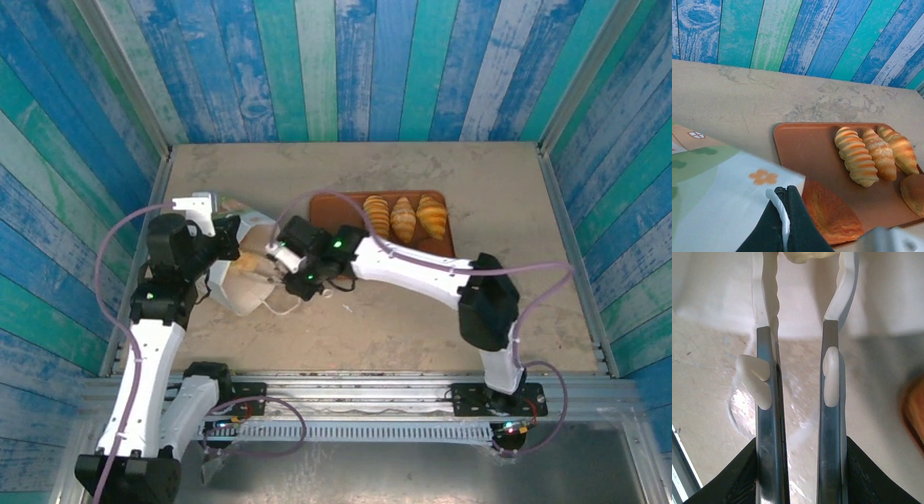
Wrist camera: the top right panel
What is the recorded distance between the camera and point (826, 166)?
1.497 ft

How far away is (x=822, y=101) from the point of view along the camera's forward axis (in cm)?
60.9

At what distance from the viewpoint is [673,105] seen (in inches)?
16.41

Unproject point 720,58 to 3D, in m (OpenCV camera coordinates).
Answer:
(-0.219, -0.190, 0.559)

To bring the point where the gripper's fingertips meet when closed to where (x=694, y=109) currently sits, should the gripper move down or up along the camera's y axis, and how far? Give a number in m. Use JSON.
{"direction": "up", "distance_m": 0.068}

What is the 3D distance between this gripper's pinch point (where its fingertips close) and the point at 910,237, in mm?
102

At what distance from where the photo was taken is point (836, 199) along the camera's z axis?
14.43 inches

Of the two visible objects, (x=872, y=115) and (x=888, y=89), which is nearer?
(x=872, y=115)

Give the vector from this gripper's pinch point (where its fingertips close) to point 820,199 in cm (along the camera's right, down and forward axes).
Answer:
(4.4, 9.4, 26.1)

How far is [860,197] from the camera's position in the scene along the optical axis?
43.8cm

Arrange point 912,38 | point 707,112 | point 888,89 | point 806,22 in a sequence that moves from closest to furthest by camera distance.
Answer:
point 707,112, point 806,22, point 912,38, point 888,89

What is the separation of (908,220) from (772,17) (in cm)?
56.8

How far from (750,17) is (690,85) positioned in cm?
22.5

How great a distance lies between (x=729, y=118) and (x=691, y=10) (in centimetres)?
26.8

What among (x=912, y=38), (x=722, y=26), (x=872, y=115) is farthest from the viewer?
(x=912, y=38)

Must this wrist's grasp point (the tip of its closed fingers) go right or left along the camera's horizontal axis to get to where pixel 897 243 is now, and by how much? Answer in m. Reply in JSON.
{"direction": "right", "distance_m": 0.070}

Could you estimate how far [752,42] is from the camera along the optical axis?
55.5cm

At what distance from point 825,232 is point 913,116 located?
0.586 metres

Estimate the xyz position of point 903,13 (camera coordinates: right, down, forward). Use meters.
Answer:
(0.308, -0.329, 0.618)

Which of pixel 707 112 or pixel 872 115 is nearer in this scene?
pixel 707 112

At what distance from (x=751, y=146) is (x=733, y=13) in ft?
1.072

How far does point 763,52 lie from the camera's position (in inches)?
23.08

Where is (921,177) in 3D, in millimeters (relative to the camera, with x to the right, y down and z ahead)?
(283, 117, 485)

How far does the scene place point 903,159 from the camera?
1.722 ft

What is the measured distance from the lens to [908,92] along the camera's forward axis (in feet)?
2.789

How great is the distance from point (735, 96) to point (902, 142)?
431 mm

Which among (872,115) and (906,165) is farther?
(872,115)
